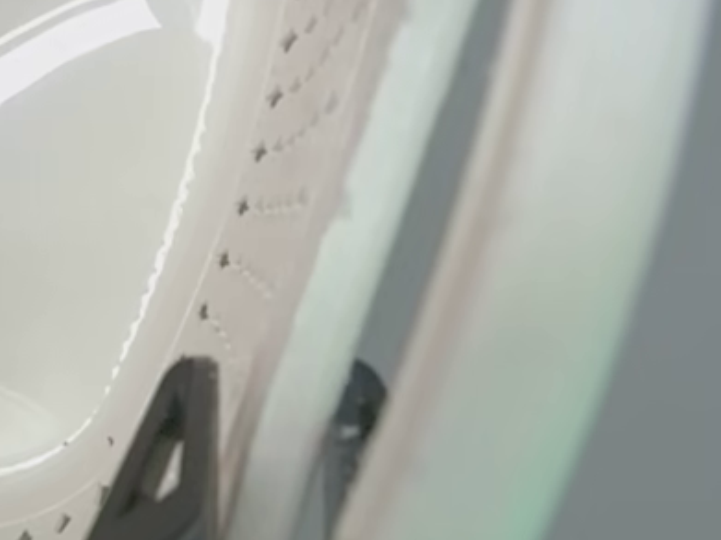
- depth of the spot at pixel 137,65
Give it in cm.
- 25.2 centimeters
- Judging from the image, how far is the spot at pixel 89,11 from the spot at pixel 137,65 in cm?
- 2.0 centimeters
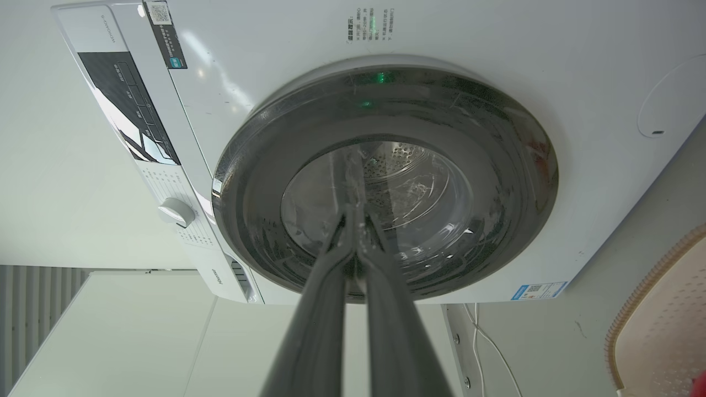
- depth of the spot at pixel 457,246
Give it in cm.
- 47.4 centimeters
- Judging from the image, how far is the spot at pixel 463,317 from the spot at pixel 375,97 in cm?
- 133.4 centimeters
